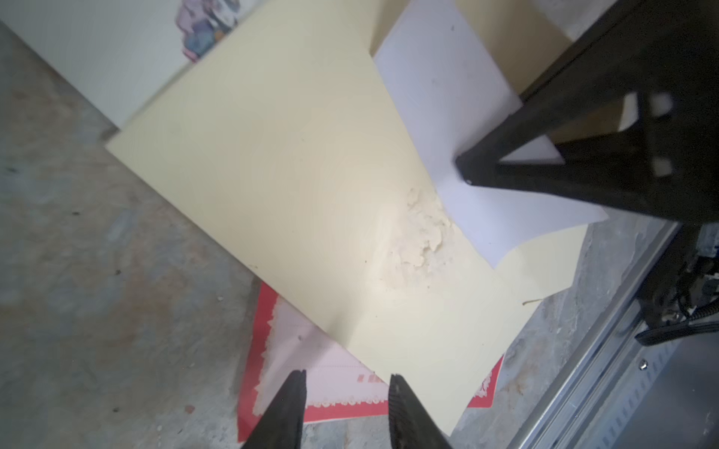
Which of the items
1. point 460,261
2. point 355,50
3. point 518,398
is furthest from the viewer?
point 518,398

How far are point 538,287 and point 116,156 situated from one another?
237 mm

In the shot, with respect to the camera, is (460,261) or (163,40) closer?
(163,40)

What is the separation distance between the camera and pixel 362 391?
0.14 metres

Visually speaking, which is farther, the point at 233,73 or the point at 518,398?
the point at 518,398

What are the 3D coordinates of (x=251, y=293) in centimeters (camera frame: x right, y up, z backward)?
(-4.1, -2.2, -10.7)

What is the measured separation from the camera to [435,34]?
97mm

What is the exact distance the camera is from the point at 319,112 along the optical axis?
0.337 feet

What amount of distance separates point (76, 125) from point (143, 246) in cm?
4.0

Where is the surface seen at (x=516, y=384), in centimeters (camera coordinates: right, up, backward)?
(12.8, -10.2, -18.9)

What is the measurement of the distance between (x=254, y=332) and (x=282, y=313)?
14 mm

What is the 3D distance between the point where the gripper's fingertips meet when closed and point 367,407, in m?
0.06

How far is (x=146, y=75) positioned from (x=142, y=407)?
11.6cm

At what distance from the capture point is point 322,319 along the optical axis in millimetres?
120

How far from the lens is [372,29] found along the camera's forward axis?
106 mm

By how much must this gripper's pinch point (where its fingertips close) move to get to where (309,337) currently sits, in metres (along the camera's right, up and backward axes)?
(-0.017, 0.007, -0.026)

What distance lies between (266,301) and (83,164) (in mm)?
75

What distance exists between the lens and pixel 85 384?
0.302 ft

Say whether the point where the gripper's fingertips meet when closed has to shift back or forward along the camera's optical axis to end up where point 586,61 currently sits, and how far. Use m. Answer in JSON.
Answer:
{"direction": "back", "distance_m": 0.017}

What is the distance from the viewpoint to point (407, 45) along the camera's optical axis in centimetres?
10.2

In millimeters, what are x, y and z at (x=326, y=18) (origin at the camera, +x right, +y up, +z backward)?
(-8, 81, -99)

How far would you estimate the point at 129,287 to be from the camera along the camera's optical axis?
3.61 inches

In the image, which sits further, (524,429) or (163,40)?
(524,429)

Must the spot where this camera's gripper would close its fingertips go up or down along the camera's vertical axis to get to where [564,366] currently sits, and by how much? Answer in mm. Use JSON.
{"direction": "down", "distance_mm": 47}

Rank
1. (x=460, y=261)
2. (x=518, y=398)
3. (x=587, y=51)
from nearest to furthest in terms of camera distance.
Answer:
(x=587, y=51), (x=460, y=261), (x=518, y=398)

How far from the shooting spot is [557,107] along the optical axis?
82 millimetres

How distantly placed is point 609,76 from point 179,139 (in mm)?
133
